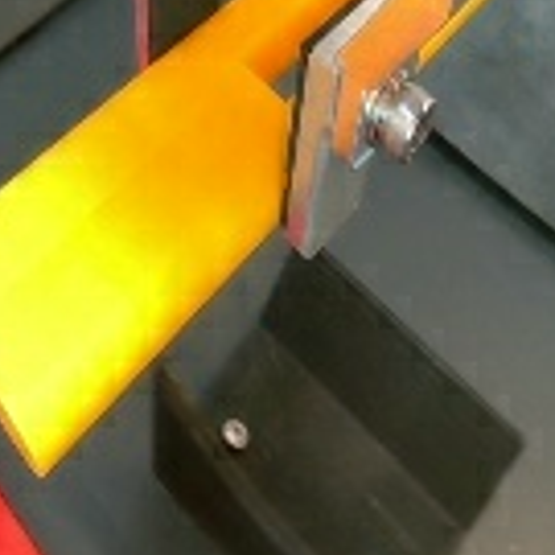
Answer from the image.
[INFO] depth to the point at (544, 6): 374 millimeters
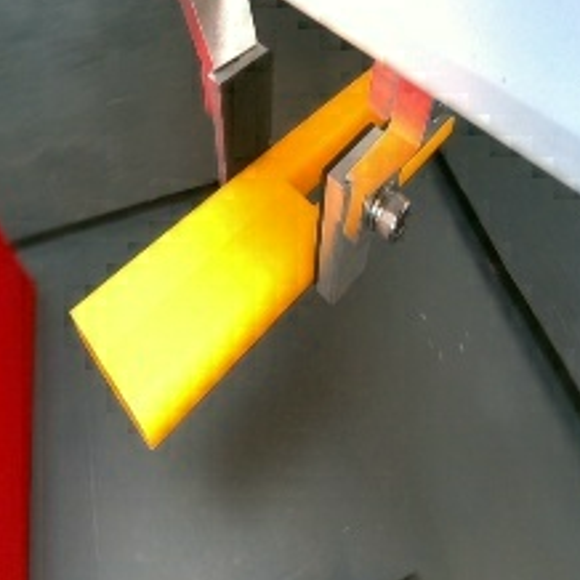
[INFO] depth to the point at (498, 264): 265 millimeters
